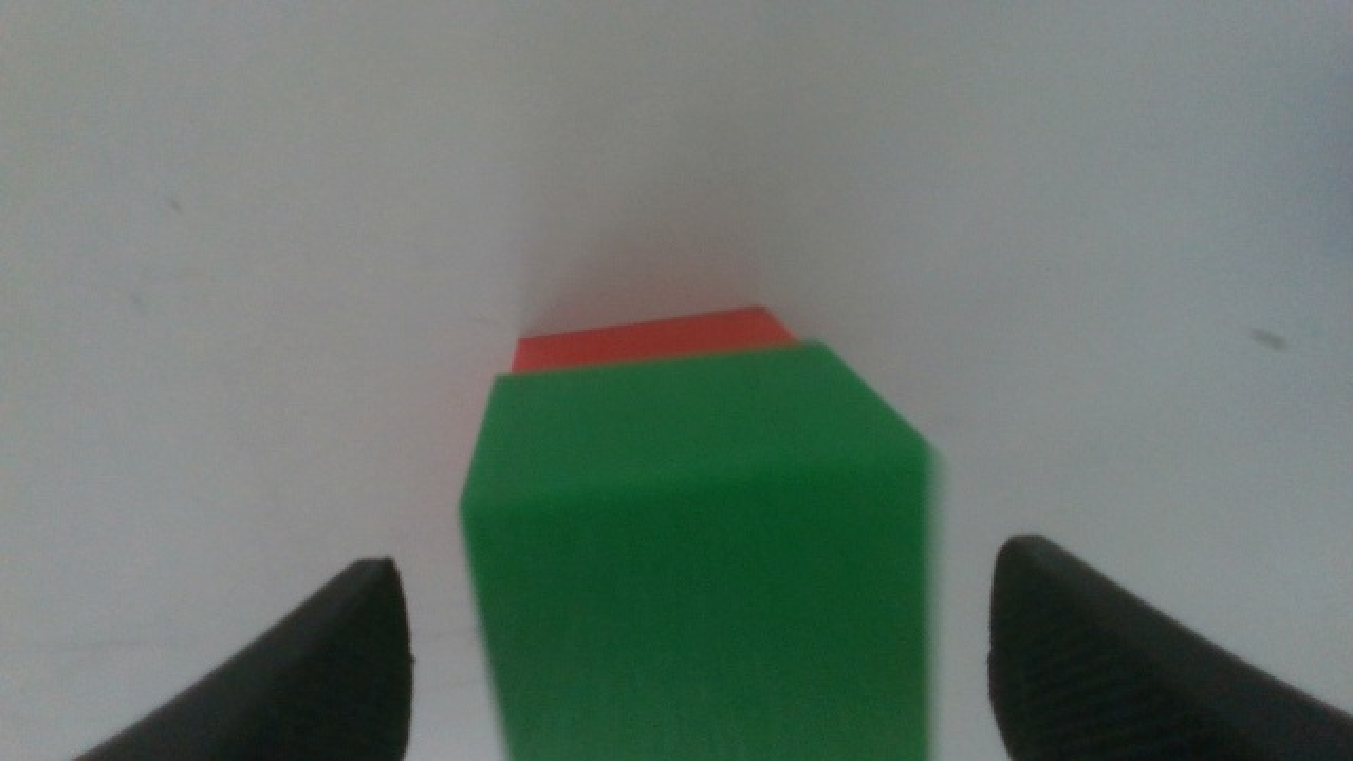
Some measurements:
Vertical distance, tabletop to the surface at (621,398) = 36 mm
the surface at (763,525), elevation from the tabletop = 63 mm
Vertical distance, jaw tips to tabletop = 72 mm
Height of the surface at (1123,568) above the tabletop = 0 mm
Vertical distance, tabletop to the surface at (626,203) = 0 mm
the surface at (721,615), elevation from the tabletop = 65 mm
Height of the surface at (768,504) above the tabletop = 63 mm
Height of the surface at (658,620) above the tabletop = 65 mm
